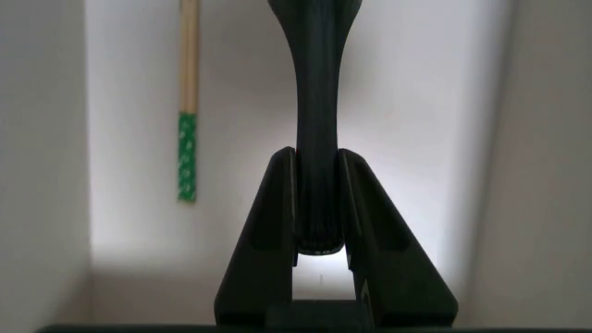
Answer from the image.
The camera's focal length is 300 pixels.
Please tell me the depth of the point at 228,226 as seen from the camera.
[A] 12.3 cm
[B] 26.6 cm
[B]
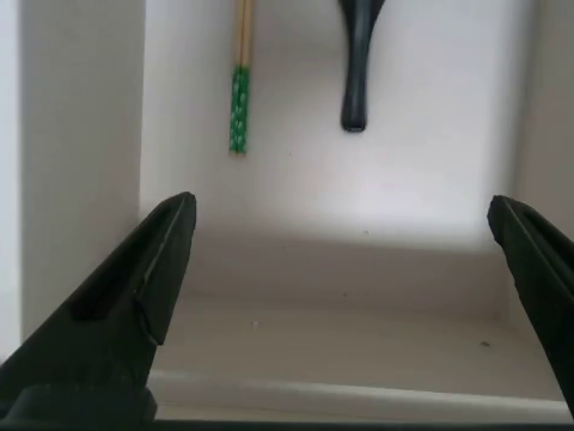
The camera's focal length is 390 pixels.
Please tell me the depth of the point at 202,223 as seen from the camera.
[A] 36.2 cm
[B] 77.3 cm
[A]
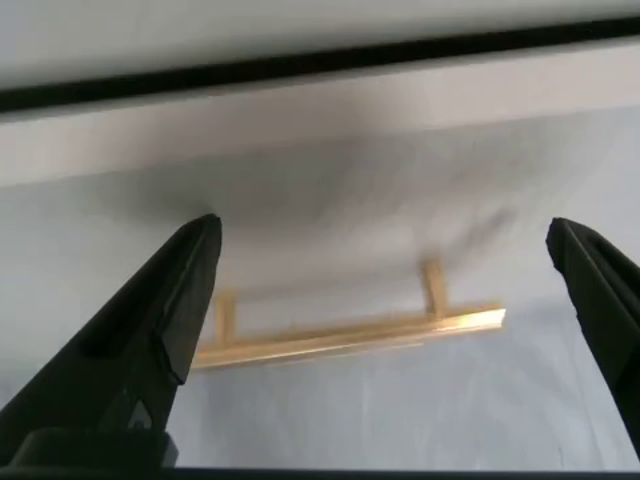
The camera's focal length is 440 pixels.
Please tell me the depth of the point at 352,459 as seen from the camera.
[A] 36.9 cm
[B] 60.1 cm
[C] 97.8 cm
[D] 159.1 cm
[B]
